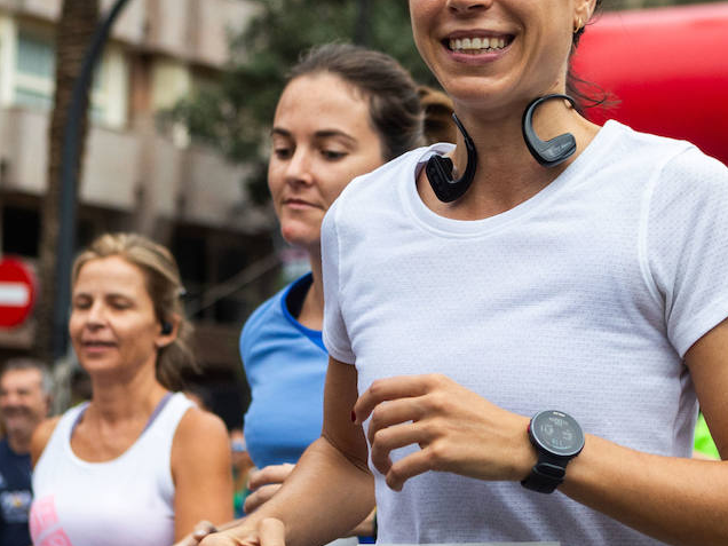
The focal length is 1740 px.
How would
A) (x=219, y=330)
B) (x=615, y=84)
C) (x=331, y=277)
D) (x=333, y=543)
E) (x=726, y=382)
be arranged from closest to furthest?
(x=726, y=382)
(x=331, y=277)
(x=333, y=543)
(x=615, y=84)
(x=219, y=330)

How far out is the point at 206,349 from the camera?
3149 cm

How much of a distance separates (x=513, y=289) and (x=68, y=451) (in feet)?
8.94

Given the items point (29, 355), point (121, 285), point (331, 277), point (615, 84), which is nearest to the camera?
point (331, 277)

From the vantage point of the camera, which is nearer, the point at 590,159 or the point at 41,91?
the point at 590,159

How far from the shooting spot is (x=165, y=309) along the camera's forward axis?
5.10 m

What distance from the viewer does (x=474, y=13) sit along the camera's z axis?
2360 mm

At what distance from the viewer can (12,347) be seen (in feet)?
93.1

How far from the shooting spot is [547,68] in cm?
240

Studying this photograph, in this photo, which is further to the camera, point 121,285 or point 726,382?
point 121,285

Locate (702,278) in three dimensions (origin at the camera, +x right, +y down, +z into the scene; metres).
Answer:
(0.42, 0.01, 2.19)

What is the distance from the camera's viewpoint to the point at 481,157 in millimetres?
2450

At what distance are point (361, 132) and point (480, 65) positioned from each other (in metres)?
1.65

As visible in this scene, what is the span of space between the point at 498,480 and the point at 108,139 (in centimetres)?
2756

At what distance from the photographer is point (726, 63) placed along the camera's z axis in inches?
439

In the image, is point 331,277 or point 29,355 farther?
point 29,355

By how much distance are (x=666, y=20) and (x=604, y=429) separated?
9.61 meters

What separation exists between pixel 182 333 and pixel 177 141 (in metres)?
26.3

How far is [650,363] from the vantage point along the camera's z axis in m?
2.25

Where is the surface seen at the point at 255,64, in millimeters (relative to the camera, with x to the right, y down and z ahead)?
(-1847, -3554, 29743)

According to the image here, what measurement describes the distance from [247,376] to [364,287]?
1.76 meters

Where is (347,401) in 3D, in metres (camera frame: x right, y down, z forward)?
(-0.03, 0.20, 2.76)

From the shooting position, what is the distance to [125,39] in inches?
1182
